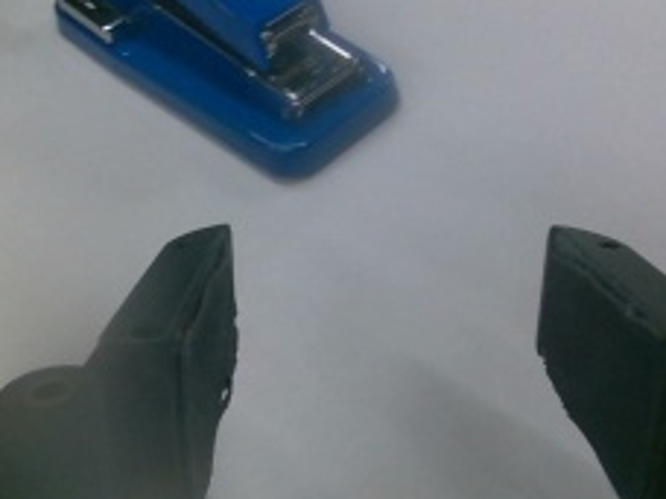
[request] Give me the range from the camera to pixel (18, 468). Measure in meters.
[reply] 0.057 meters.
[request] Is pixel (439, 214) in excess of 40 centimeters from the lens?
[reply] No.
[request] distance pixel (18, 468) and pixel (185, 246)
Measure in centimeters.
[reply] 4.0 centimeters.
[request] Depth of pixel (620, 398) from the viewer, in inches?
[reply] 3.0 inches.
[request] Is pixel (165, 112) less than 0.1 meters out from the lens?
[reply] No.
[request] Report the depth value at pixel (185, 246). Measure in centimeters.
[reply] 9.1 centimeters.
